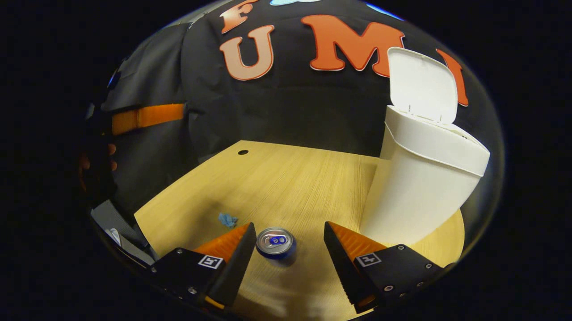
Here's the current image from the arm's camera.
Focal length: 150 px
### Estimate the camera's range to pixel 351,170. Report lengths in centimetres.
Approx. 46.3 centimetres.

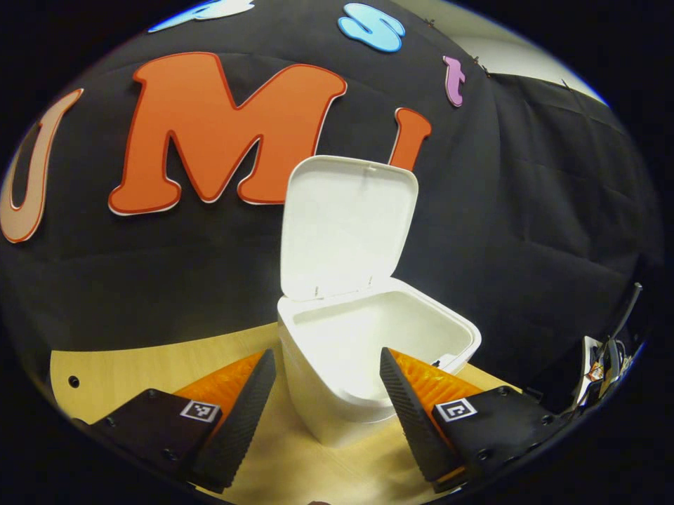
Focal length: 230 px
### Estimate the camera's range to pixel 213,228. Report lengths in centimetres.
Approx. 33.5 centimetres.

